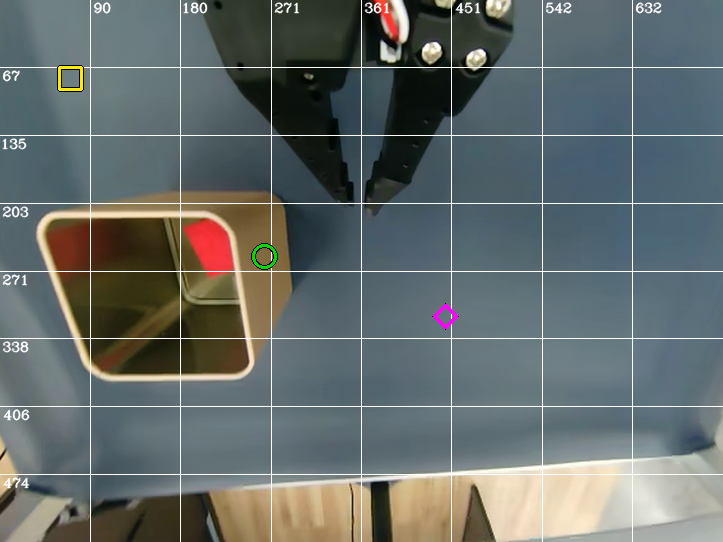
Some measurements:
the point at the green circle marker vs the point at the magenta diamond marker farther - The point at the magenta diamond marker.
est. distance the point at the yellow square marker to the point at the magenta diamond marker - 30 centimetres.
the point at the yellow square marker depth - 20 centimetres.
